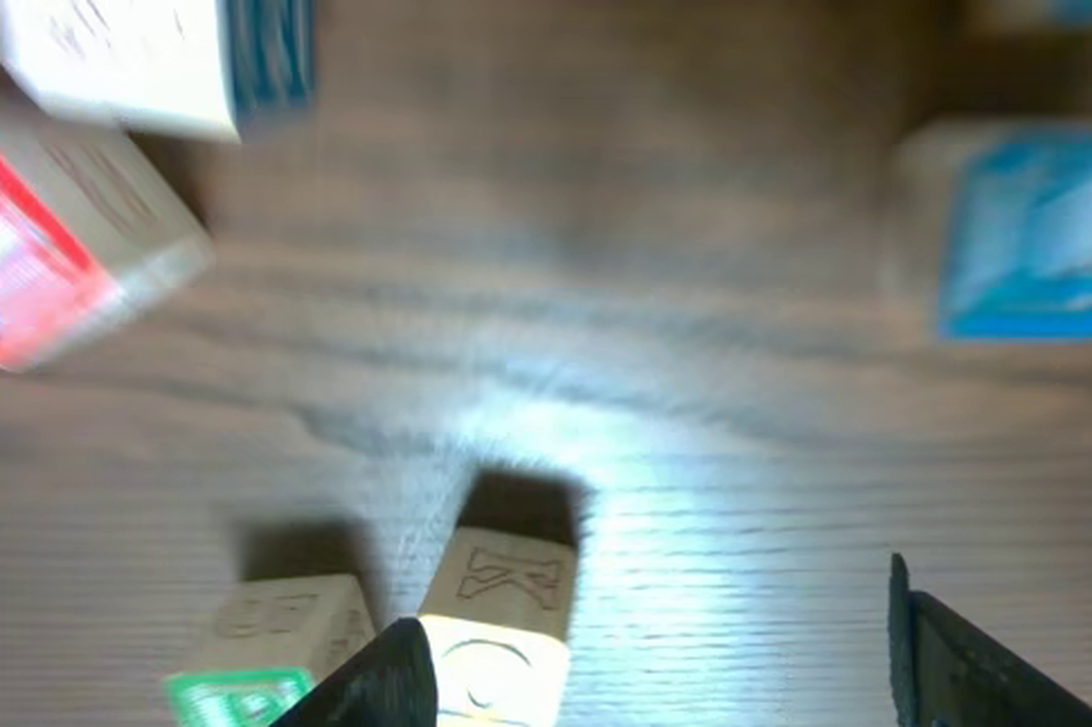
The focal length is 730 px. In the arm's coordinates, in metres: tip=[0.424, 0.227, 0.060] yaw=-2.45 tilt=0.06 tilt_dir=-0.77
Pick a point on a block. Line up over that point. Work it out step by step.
Block: at (287, 629)
Spot straight below the gripper: (647, 448)
Gap right in the picture ≈ -0.077 m
Gap up in the picture ≈ -0.037 m
Picture right, in the arm's axes = (cos(yaw), sin(yaw)) = (cos(-2.45), sin(-2.45)) = (-0.770, -0.638)
Picture up, in the arm's axes = (-sin(yaw), cos(yaw)) = (0.638, -0.770)
Move = gap right × picture right + gap up × picture up = -0.077 × (-0.770, -0.638) + (-0.037) × (0.638, -0.770) = (0.036, 0.078) m
Goal = tip + move = (0.424, 0.227) + (0.036, 0.078) = (0.460, 0.305) m
Length of the move = √(0.036² + 0.078²) = 0.086 m
Lined up before the move (within 0.02 m)? 0.086 ≥ 0.02, so no
